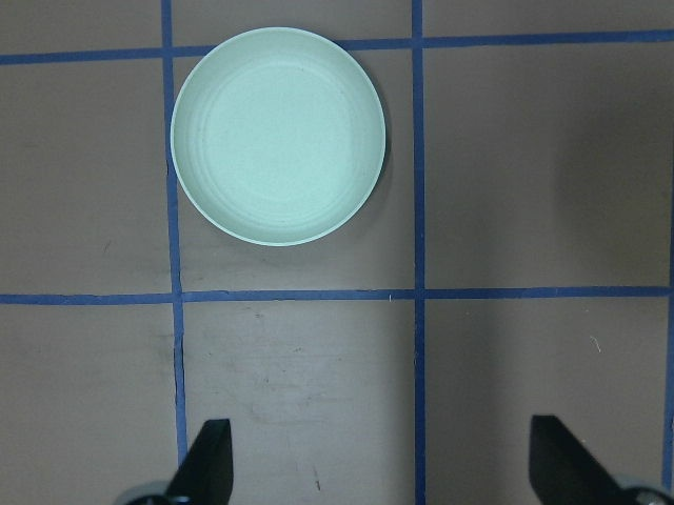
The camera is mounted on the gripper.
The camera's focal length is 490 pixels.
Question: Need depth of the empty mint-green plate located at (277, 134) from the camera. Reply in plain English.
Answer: Depth: 18.5 inches.

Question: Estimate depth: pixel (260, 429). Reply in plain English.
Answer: 19.5 inches.

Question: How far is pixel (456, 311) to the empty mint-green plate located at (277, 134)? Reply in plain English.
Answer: My estimate is 9.7 inches.

